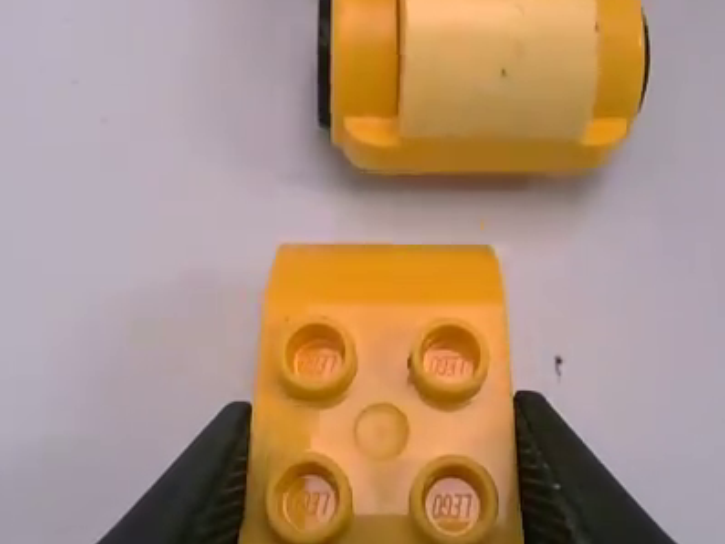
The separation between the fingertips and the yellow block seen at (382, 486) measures 13mm.
